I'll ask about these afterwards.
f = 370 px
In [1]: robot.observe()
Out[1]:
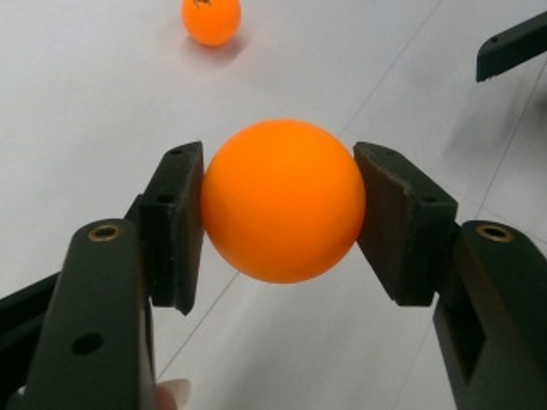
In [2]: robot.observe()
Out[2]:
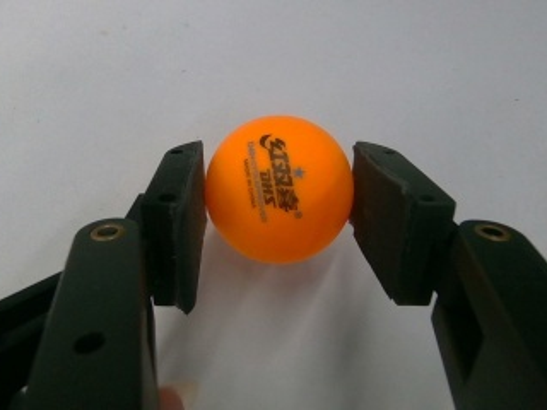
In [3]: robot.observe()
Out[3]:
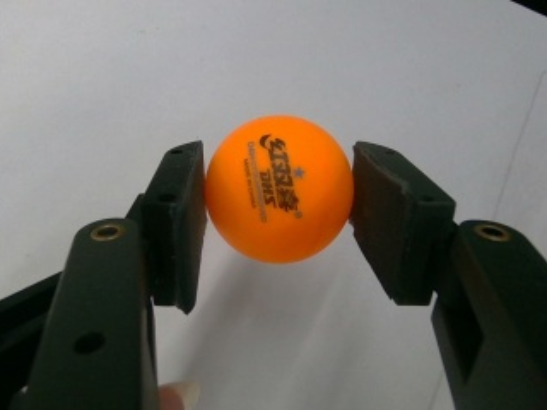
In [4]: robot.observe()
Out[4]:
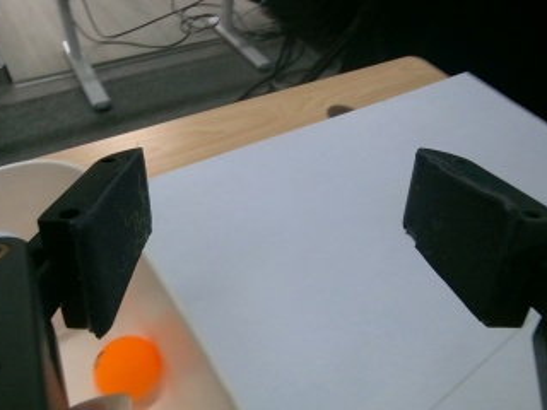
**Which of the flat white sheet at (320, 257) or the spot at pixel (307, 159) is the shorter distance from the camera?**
The flat white sheet at (320, 257).

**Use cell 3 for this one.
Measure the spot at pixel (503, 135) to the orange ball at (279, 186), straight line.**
19 centimeters.

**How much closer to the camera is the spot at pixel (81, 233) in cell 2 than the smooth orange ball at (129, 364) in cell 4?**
16 centimeters.

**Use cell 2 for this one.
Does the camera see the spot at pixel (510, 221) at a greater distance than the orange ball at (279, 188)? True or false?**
True.

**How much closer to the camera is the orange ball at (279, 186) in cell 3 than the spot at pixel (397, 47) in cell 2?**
10 centimeters.

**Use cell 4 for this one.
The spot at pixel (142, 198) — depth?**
10 centimeters.

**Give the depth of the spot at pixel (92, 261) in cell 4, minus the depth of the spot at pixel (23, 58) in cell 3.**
-11 centimeters.

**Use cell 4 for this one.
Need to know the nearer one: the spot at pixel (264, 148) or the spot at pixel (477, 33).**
The spot at pixel (264, 148).

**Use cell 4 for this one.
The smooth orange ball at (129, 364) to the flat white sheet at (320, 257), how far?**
18 centimeters.

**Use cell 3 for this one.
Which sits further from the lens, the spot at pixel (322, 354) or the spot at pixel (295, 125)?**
The spot at pixel (322, 354).

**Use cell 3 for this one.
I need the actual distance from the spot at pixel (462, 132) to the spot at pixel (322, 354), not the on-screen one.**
15 centimeters.

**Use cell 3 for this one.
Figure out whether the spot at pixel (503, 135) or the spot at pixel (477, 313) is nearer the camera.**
The spot at pixel (477, 313).

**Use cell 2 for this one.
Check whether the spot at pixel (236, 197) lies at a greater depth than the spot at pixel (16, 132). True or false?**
False.

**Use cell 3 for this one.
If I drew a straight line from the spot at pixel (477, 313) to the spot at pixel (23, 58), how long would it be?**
22 centimeters.

